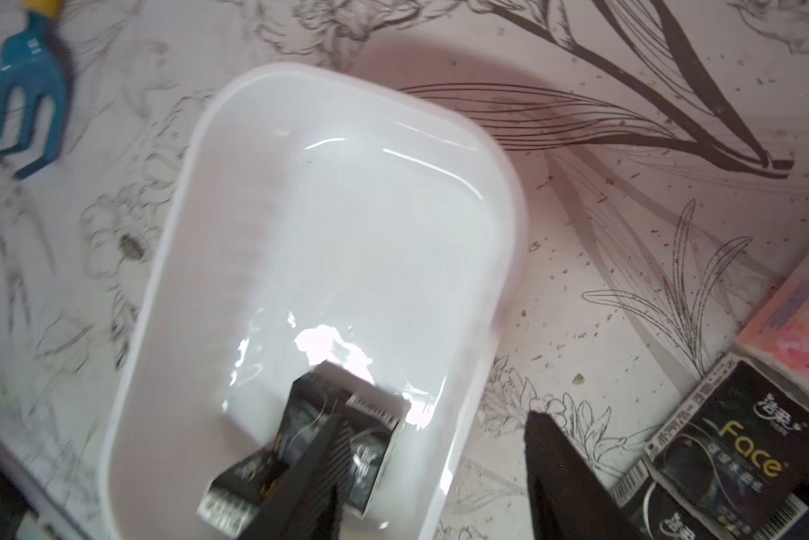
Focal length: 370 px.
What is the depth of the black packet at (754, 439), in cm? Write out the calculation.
Physical span ≈ 6.3 cm
Edge pixels: (697, 509), (790, 397)
Span in the image = √((790 - 697)² + (509 - 397)²) = 146 px
Depth = focal length × physical span / span in the image = 370 × 6.3 / 146 = 16.0 cm
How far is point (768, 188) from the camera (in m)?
0.183
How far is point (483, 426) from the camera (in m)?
0.209
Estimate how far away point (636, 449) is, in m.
0.194
